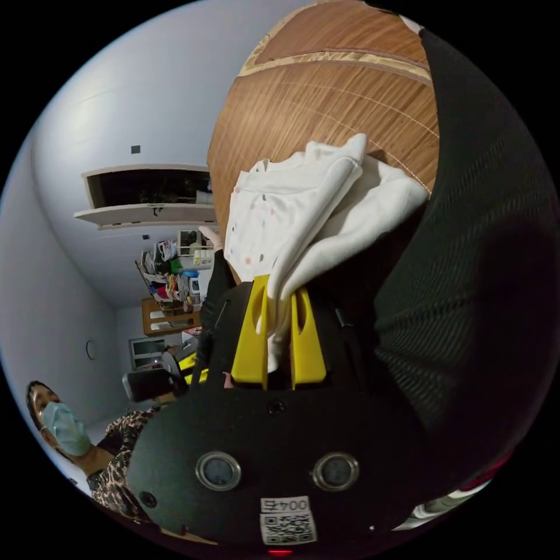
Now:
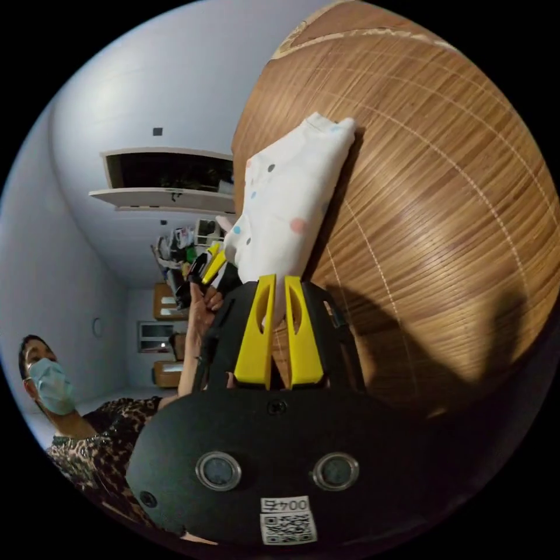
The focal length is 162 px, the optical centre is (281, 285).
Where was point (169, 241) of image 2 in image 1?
[153, 255]
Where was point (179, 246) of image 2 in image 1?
[164, 259]
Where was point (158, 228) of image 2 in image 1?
[141, 243]
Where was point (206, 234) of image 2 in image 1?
[188, 244]
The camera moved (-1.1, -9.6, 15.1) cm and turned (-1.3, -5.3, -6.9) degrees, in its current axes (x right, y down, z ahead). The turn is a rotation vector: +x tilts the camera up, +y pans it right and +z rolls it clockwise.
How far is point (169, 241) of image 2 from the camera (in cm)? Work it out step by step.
Same point in image 1: (153, 255)
Lens distortion: too large to triangulate
Depth: about 290.6 cm
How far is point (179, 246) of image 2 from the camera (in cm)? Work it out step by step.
Same point in image 1: (164, 259)
Lens distortion: too large to triangulate
Depth: about 283.2 cm
